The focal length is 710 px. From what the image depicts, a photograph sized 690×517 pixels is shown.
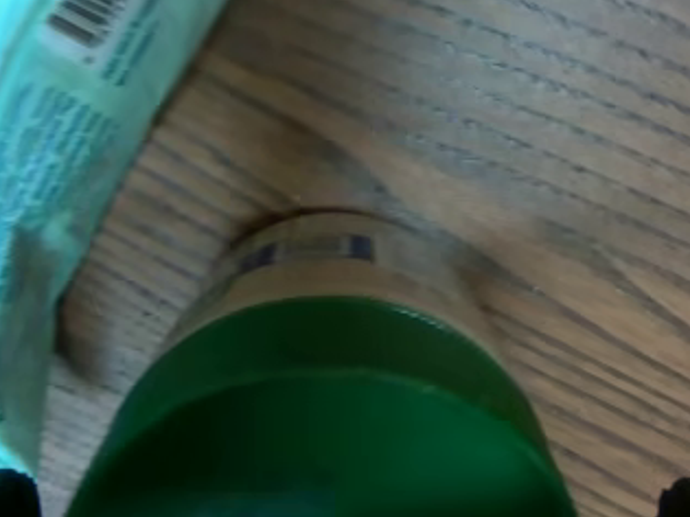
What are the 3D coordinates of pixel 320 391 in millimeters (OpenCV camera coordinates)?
(-3, 15, 79)

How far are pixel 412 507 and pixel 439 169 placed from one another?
88 millimetres

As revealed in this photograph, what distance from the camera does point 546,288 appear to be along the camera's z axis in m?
0.162

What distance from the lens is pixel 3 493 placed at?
85 mm

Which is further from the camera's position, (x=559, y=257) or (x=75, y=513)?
(x=559, y=257)

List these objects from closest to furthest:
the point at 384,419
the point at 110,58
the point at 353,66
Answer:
1. the point at 384,419
2. the point at 110,58
3. the point at 353,66

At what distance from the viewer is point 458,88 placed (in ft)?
0.494

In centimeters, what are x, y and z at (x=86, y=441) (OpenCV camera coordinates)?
(-6.2, 4.4, 17.2)

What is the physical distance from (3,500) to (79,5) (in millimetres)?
84

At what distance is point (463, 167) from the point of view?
155 mm

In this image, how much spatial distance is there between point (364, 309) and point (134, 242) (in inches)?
3.24

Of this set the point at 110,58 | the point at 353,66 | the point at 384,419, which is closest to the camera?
the point at 384,419

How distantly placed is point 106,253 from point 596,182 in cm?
11.0

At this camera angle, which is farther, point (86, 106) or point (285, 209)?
point (285, 209)

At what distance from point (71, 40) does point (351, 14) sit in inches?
2.17

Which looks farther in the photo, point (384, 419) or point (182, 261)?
point (182, 261)

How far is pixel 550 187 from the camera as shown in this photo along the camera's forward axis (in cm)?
15.6

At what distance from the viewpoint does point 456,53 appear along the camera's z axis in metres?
0.149

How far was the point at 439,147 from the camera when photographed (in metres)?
0.154

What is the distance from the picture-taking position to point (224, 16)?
0.481 feet

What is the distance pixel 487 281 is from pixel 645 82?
0.180 feet

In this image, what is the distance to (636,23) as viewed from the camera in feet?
0.482

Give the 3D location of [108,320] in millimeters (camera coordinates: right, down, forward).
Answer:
(-54, 14, 164)
